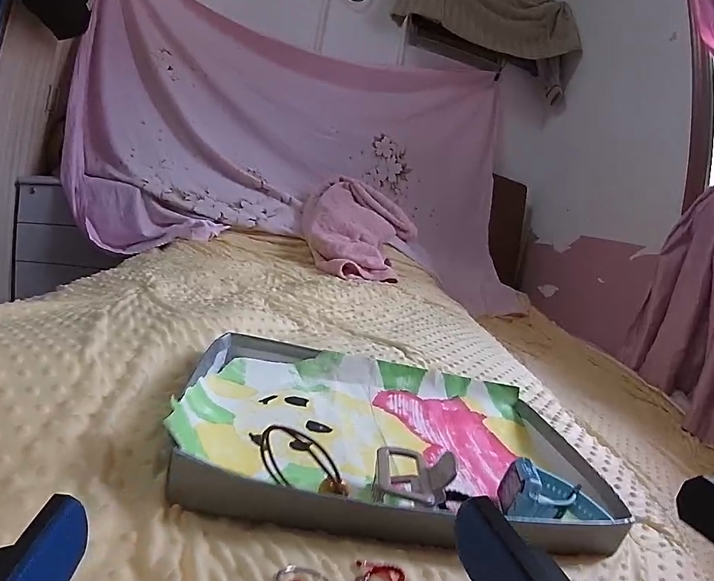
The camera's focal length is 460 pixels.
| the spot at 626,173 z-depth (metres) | 1.4 |
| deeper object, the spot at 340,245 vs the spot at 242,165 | spot at 242,165 |
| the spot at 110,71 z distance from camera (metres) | 1.3 |
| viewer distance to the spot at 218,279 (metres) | 0.8 |
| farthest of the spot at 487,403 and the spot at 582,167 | spot at 582,167 |
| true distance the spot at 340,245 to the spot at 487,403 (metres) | 0.8 |
